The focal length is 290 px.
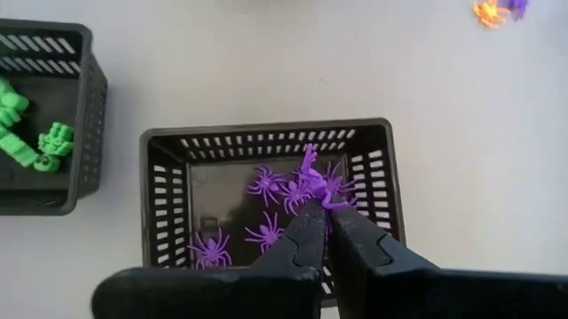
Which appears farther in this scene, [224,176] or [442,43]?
[442,43]

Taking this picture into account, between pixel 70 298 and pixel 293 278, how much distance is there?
0.770 ft

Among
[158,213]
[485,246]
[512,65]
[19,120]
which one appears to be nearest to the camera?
[158,213]

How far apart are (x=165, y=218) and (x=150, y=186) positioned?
0.025 meters

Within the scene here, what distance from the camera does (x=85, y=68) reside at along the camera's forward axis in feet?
0.555

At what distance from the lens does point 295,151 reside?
21.5cm

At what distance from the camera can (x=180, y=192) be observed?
0.201 meters

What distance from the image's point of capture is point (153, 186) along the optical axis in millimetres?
166

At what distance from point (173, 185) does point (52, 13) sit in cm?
17.0

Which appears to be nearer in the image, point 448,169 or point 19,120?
point 19,120

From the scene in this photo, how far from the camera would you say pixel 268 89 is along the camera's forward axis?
0.234 m

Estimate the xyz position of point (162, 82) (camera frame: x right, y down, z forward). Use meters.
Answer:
(-0.097, -0.062, 0.224)

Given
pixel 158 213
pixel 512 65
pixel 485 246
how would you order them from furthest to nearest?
pixel 512 65
pixel 485 246
pixel 158 213

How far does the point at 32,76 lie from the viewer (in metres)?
0.208

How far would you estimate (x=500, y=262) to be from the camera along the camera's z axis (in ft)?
0.790

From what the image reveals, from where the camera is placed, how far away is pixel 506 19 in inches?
10.72

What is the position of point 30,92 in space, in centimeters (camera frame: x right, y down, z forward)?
(-18.7, -5.1, 20.8)

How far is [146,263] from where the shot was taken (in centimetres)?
15.6

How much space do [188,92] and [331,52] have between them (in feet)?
0.405

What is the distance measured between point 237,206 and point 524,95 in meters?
0.280

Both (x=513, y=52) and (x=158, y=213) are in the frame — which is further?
(x=513, y=52)

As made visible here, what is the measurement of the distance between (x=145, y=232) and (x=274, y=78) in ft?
0.490

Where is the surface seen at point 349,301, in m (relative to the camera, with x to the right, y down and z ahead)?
(0.015, 0.034, 0.069)
